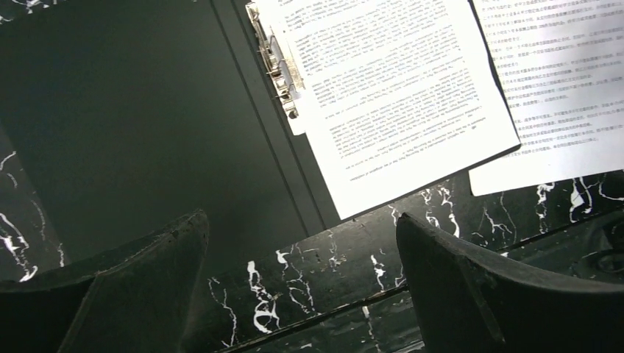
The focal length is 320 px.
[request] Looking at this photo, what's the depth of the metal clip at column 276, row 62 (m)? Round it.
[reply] Approximately 0.32 m.
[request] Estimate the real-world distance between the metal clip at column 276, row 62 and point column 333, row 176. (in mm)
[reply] They're about 129 mm apart.
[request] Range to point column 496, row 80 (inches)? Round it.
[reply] Looks like 13 in.
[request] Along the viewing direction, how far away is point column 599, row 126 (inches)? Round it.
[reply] It's 14 in away.
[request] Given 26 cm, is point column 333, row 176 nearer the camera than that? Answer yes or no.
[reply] no
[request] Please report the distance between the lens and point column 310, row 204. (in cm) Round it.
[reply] Around 33 cm.
